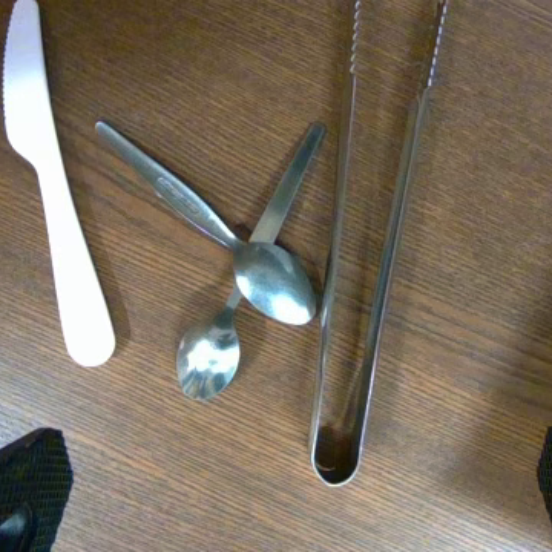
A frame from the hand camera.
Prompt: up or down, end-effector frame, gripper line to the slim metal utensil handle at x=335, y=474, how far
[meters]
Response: 0.111 metres down

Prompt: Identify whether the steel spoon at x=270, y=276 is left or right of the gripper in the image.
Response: left

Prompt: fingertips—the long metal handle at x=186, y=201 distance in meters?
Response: approx. 0.161 metres

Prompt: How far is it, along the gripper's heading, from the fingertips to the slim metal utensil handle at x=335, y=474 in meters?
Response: approx. 0.096 metres

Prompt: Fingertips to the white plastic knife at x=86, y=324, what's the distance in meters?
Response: approx. 0.163 metres

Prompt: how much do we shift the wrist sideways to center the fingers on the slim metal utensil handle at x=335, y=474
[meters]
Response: 0.013 metres to the right

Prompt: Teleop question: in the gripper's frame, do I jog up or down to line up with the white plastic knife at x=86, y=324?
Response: down

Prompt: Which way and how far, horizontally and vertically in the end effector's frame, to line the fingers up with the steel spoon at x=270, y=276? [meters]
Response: 0.016 metres to the left, then 0.025 metres down

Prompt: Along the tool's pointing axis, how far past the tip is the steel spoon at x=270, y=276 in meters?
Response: approx. 0.128 metres

